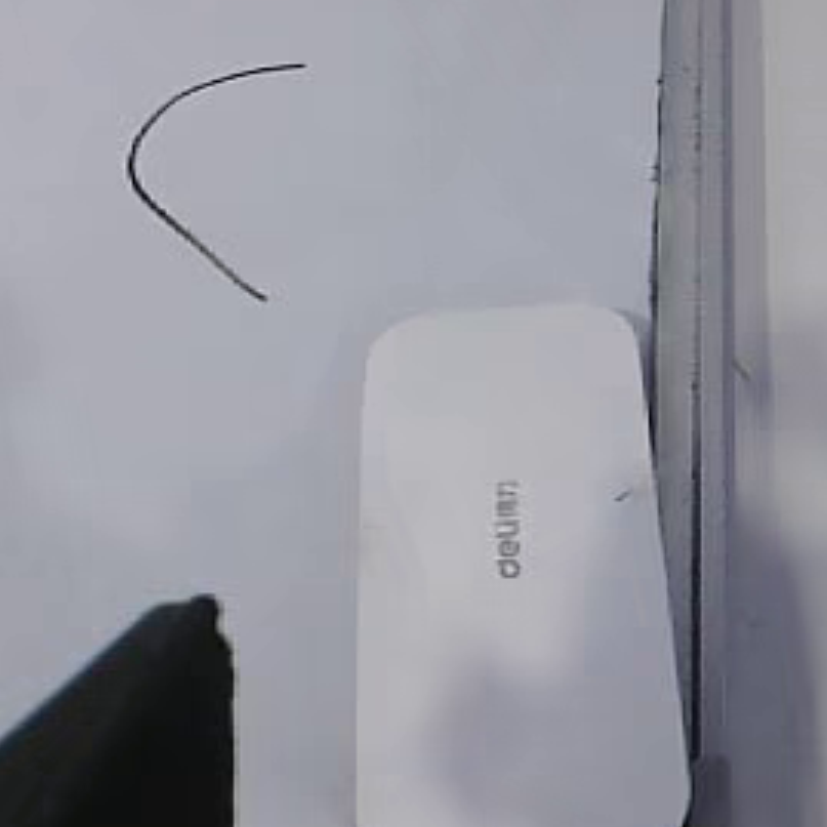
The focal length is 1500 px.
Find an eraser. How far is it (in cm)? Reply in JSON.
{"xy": [521, 597], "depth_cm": 30.1}
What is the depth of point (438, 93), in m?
0.429
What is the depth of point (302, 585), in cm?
34.2
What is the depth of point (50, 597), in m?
0.341
